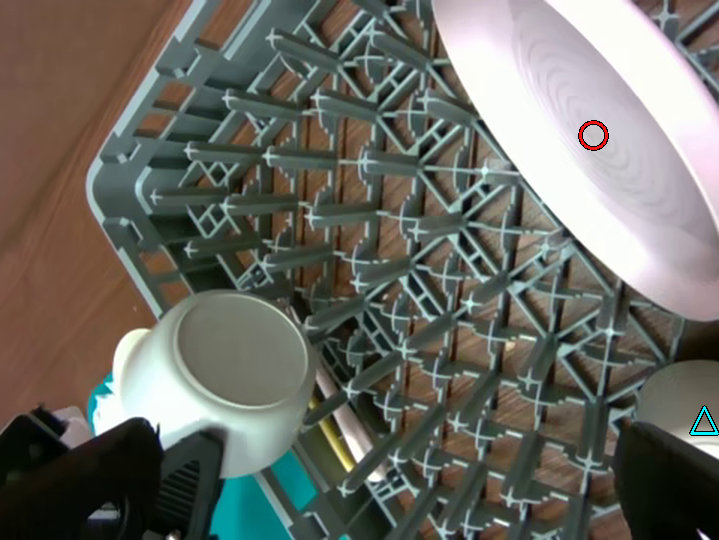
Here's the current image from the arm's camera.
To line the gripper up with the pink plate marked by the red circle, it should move 0.116m right and 0.025m up.
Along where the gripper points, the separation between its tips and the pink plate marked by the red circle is 0.211m.
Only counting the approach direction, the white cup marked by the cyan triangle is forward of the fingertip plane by 0.098m.
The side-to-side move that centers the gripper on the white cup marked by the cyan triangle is 0.142m right.
